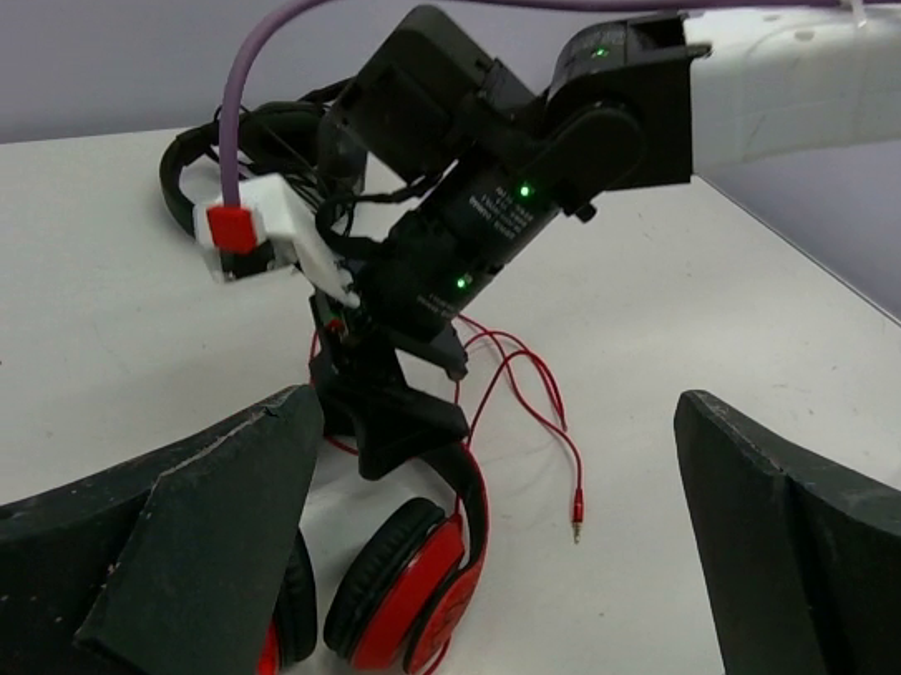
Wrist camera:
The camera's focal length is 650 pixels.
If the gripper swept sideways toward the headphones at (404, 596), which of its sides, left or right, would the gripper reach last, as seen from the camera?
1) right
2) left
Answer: 2
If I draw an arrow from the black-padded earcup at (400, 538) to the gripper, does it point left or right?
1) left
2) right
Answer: 2
